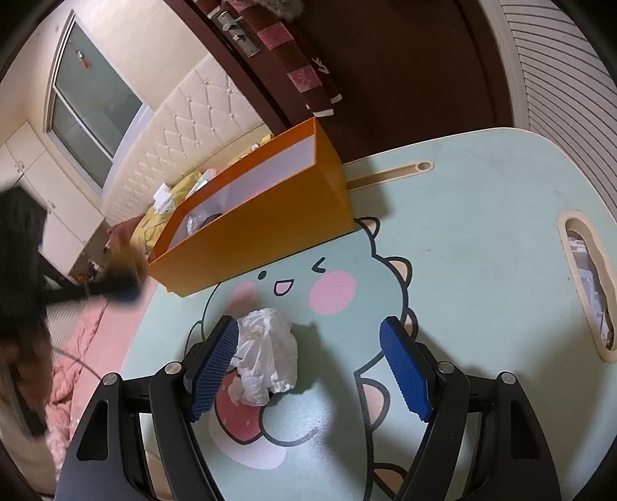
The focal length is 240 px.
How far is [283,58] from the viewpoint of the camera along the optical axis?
0.447m

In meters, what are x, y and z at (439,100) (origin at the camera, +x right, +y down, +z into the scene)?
(0.390, -0.466, 0.501)

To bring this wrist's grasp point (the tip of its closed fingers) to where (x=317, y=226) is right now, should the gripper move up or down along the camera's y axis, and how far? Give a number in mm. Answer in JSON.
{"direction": "up", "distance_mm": 62}

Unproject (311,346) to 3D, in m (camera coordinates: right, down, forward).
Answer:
(0.003, 0.057, 0.146)

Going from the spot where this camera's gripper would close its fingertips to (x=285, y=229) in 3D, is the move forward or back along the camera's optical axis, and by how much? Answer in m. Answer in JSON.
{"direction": "forward", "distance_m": 0.057}

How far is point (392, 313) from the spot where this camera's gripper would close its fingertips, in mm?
50

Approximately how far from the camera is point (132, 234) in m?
1.110

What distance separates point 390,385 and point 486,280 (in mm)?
81

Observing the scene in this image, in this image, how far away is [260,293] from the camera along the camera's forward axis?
0.203 metres

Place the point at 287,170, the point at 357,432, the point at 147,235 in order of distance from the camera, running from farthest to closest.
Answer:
1. the point at 147,235
2. the point at 287,170
3. the point at 357,432

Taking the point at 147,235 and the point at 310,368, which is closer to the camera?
the point at 310,368

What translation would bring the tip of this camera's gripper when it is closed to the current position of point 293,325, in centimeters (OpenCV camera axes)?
(-1.1, 1.1, 3.5)

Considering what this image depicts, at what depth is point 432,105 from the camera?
522mm

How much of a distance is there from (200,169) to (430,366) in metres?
1.115

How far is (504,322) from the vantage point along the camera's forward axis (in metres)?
0.089

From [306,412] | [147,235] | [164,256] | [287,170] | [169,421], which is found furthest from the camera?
[147,235]

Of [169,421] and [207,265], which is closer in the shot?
[169,421]

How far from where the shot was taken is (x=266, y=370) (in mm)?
127

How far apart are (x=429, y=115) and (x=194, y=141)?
0.885 metres

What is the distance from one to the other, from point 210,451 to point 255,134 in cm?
88.3

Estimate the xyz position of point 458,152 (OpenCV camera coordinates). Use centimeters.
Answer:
(14.7, -10.3, 17.9)

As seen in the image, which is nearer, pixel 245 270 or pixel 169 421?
pixel 169 421

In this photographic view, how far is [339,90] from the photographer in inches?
21.60

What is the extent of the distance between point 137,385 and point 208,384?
3.0cm

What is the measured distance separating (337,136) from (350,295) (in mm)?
710

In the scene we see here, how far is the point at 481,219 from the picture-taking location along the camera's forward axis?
131 mm

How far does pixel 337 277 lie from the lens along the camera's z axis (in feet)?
0.561
